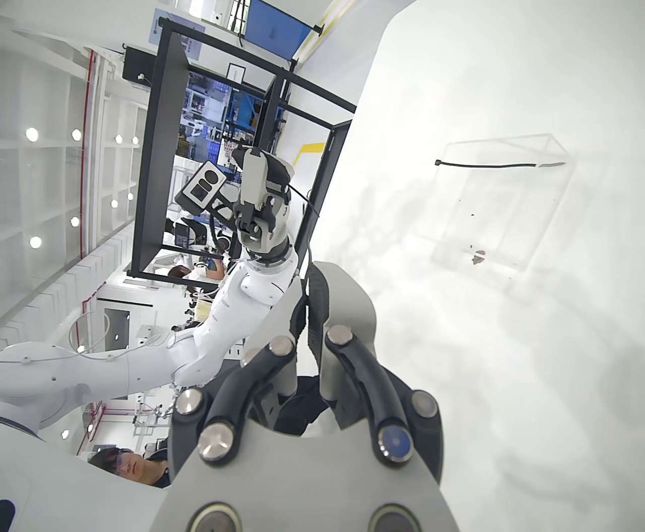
(1) What distance is pixel (425, 207) from the camera at? Use a full sentence.
Solution: Pixel (425, 207) is at a depth of 29.9 centimetres.
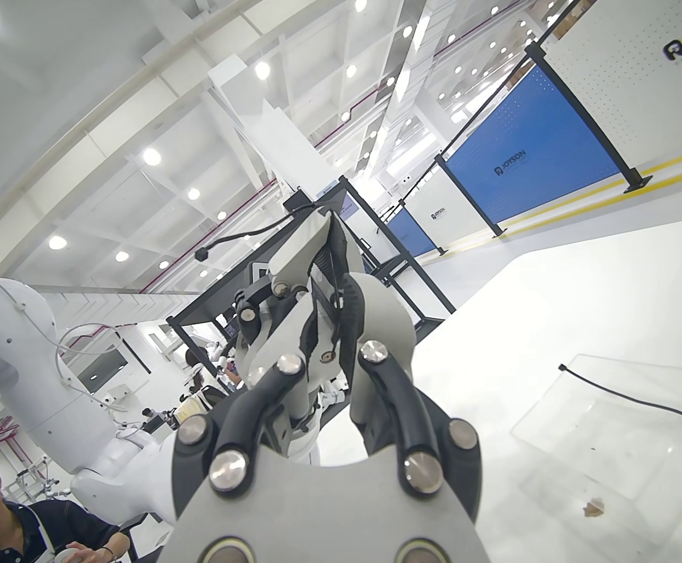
(2) What distance is the small brown scrap at (592, 505) from the camera at? Use a full sentence.
Solution: The small brown scrap at (592, 505) is at a depth of 15.8 centimetres.
